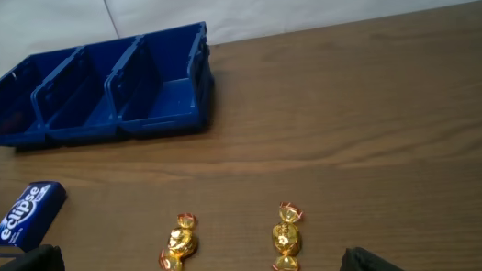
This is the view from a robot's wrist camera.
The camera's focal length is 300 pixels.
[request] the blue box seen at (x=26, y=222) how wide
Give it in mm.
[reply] 42
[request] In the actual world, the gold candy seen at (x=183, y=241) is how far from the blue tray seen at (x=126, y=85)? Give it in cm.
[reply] 21.6
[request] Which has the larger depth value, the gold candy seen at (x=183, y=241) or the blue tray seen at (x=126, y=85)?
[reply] blue tray
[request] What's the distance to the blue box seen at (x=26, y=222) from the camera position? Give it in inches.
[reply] 11.0
